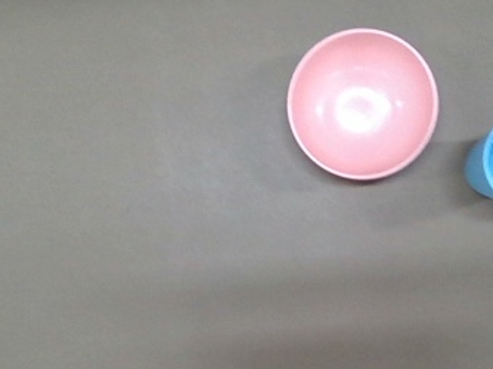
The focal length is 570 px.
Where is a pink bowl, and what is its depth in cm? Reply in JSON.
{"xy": [362, 90], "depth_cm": 55.3}
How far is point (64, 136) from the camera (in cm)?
58.6
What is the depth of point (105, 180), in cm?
58.6
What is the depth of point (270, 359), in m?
0.59
